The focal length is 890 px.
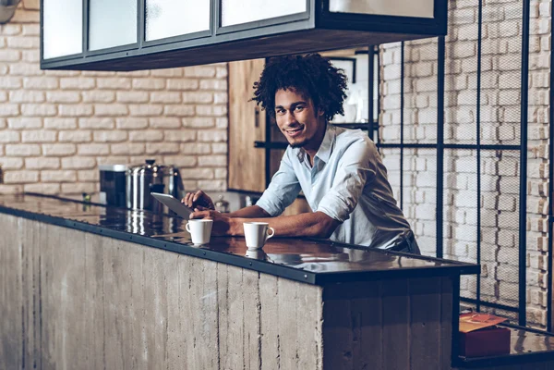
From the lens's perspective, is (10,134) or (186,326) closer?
(186,326)

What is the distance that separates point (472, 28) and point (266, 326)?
6.96 ft

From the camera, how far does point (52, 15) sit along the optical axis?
14.5 ft

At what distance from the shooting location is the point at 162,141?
19.8 ft

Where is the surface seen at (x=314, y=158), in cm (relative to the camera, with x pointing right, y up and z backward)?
(14, 10, -331)

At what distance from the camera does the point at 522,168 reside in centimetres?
349

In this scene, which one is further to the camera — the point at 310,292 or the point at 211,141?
the point at 211,141

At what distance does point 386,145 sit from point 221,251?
1910 millimetres

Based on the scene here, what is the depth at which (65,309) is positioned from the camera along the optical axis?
13.0 ft

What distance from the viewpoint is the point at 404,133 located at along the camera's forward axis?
177 inches

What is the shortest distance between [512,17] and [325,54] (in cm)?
245

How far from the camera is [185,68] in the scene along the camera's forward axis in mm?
6094

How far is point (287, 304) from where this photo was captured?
244 cm

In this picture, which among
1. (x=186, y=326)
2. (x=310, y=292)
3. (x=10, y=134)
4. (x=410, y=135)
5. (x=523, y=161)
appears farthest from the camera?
(x=10, y=134)

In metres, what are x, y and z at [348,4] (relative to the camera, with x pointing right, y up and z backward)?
(0.21, 0.53, -2.58)

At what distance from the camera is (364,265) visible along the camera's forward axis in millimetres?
2438

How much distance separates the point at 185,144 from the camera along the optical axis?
6.14 m

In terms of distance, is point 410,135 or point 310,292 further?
point 410,135

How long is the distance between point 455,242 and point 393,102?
0.82m

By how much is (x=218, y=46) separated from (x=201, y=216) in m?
0.62

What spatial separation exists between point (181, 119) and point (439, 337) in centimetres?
392

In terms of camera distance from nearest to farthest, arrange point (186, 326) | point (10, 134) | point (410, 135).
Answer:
point (186, 326)
point (410, 135)
point (10, 134)

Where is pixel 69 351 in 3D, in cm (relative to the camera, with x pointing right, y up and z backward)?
(-92, -73, -394)
